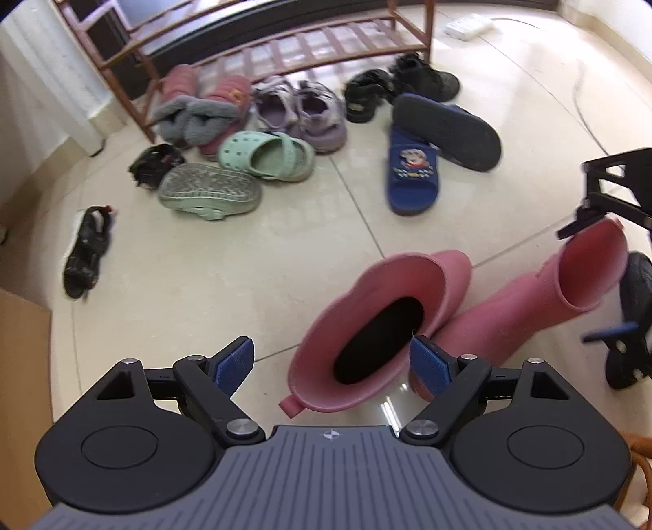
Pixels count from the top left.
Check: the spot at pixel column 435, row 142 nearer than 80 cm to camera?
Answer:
Yes
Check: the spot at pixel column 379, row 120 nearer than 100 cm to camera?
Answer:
Yes
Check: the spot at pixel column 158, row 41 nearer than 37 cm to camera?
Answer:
No
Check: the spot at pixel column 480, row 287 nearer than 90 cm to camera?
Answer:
Yes
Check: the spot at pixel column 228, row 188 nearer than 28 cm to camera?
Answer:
No
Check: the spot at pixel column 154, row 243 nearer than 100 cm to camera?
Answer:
Yes
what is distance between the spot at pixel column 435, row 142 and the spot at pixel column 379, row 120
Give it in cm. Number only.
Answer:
12.9
